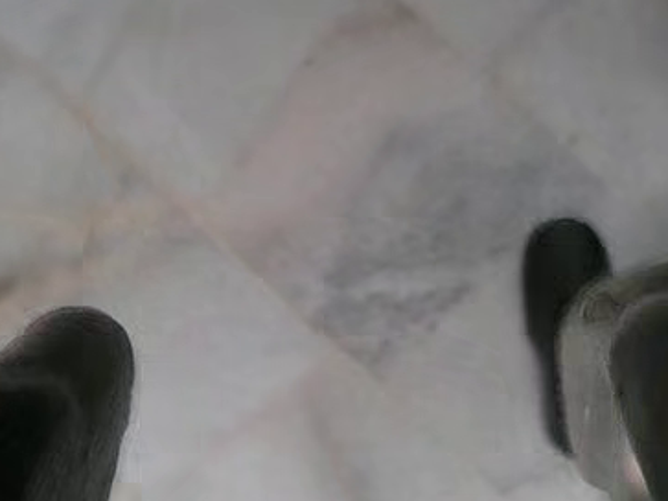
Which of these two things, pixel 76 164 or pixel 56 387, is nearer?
pixel 56 387

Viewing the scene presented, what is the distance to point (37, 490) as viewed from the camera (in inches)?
2.52

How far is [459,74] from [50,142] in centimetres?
33.5

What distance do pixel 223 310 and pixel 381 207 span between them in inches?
6.05

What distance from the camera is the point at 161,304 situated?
0.622 m

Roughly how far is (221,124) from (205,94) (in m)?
0.027

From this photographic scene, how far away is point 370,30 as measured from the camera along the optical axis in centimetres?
59.7

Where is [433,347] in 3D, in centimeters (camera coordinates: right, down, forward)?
(7.9, 7.8, 60.0)

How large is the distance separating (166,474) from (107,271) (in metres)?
0.178

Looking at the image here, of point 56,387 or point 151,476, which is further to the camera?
point 151,476

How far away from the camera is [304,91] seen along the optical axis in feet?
1.975

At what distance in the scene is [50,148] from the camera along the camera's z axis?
24.66 inches

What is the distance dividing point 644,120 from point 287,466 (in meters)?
0.390

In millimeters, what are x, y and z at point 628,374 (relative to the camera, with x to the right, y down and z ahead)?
(39, 17, 100)

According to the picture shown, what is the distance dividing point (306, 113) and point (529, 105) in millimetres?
171

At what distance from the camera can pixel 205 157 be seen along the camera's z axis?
2.010 feet

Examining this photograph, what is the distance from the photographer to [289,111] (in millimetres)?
604

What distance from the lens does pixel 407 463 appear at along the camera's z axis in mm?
605

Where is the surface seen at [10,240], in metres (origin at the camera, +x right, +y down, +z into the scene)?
(-0.274, -0.008, 0.634)

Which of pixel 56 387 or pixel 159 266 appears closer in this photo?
pixel 56 387

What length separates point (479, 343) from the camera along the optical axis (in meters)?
0.595
